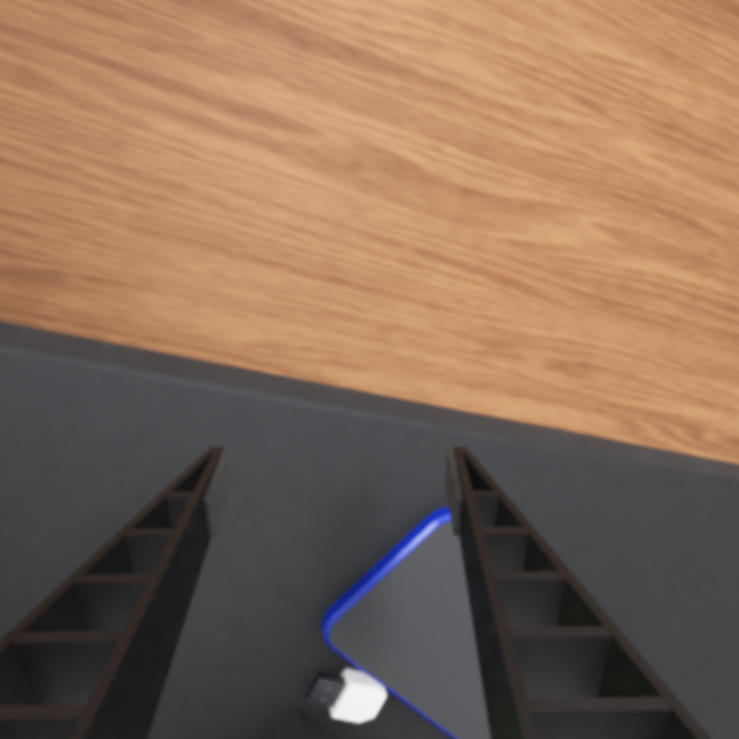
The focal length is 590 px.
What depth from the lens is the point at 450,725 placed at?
0.26m

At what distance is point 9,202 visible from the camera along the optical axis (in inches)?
30.00

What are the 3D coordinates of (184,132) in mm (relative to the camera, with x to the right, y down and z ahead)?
(-242, -312, 781)

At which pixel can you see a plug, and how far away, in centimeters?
(347, 694), 24.1 centimeters

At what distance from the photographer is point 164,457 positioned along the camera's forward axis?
207 mm

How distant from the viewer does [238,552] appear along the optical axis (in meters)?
0.22

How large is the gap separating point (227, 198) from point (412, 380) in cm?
39.2

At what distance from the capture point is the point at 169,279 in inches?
32.71

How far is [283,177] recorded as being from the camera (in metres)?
0.82

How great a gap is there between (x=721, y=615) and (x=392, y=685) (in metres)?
0.18

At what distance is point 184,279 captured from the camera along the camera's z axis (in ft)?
2.74

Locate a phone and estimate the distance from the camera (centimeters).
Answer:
(418, 632), 24.3 centimeters

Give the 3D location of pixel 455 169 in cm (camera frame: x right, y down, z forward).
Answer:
(13.0, -29.9, 87.3)

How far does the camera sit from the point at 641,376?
105.7cm
